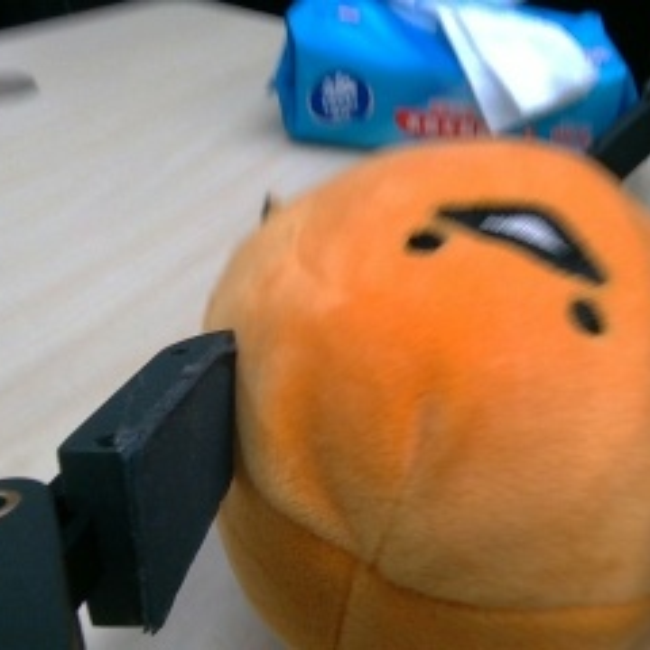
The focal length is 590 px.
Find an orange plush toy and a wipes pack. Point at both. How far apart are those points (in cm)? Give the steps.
Orange plush toy: at (461, 301), depth ~ 8.4 cm
Wipes pack: at (440, 69), depth ~ 30.9 cm
Difference in the image plane ~ 13.2 cm
Depth difference = 30.9 - 8.4 = 22.5 cm
Straight-line distance = sqrt(difference in the image plane**2 + depth difference**2) = sqrt(13.2**2 + 22.5**2) = 26.1 cm
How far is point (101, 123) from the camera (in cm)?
34.6
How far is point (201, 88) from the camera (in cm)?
39.8
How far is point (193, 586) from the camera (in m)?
0.15
